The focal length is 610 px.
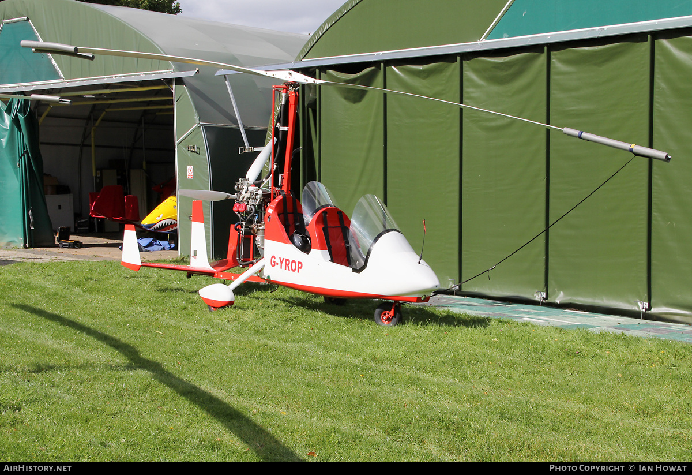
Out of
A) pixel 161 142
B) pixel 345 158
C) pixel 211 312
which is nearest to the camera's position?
pixel 211 312

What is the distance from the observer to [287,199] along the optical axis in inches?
324

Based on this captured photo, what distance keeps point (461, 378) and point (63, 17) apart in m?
13.4

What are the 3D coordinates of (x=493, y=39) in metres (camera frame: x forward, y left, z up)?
(8.99, -2.18, 2.91)

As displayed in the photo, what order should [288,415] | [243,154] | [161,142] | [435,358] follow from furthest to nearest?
[161,142] → [243,154] → [435,358] → [288,415]

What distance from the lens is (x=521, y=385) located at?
5.07 metres

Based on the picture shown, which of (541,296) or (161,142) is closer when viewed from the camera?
(541,296)

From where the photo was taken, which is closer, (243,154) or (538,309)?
(538,309)

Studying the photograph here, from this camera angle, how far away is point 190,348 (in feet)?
20.0

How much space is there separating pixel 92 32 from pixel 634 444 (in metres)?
13.8

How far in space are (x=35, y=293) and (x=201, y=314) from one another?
105 inches

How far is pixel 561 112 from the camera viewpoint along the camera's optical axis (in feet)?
28.1

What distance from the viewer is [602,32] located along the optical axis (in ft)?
26.4

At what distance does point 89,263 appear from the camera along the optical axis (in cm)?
1161

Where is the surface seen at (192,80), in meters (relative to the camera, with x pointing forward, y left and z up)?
(12.51, 3.13, 3.21)

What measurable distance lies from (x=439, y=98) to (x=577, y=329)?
14.4 feet

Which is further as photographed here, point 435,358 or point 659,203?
point 659,203

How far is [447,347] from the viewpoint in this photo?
6168 mm

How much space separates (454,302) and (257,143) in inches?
251

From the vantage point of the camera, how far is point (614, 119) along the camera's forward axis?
8156mm

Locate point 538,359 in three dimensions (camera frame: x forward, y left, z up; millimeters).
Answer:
(5773, -1816, -1154)

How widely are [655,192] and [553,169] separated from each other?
1354mm

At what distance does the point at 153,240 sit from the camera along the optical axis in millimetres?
15547
